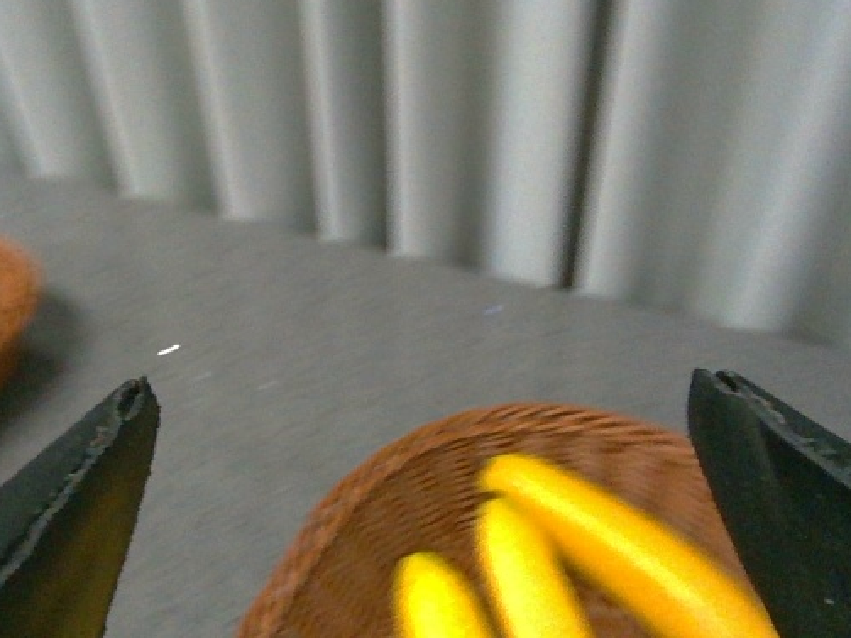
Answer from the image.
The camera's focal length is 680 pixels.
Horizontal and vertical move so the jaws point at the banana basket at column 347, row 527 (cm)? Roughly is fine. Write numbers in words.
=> One centimetre to the left / twenty-two centimetres down.
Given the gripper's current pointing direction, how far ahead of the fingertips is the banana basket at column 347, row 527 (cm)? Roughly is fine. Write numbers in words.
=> Fourteen centimetres.
